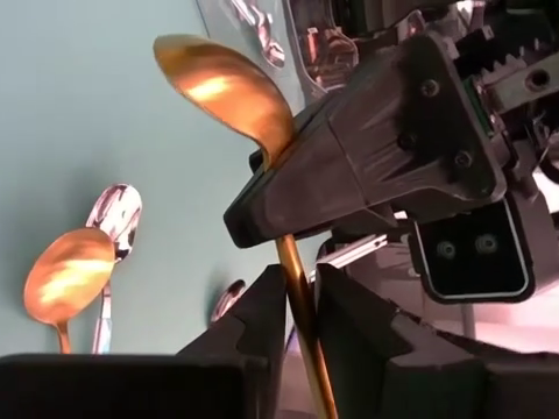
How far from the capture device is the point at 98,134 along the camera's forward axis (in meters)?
0.219

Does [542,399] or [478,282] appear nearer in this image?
[542,399]

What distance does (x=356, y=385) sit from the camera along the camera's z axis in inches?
2.79

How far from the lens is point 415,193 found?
0.116 meters

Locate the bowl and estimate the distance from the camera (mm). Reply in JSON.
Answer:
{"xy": [219, 82], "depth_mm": 91}

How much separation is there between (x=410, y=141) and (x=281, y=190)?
44 millimetres

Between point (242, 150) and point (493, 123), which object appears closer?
point (493, 123)

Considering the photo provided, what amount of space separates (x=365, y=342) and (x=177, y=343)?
0.247 metres

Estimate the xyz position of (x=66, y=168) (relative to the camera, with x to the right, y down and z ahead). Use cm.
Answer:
(-11.5, -2.2, 19.8)

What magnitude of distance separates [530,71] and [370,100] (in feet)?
0.159

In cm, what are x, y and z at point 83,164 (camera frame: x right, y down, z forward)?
(-11.1, -2.5, 20.8)

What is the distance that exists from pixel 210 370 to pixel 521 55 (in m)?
0.136

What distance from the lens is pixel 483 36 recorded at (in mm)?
130

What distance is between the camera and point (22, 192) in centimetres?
17.4

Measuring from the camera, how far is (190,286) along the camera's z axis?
0.986 ft

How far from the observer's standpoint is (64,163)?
0.197 metres

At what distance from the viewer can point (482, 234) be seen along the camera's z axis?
156 millimetres

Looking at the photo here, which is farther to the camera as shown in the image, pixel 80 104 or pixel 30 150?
pixel 80 104
